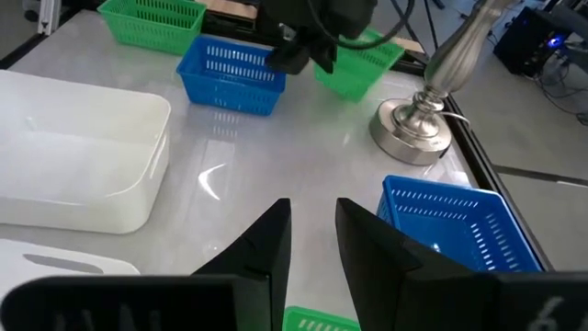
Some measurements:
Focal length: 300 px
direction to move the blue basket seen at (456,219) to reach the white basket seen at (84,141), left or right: left
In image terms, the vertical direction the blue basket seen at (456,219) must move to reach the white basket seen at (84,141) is up.
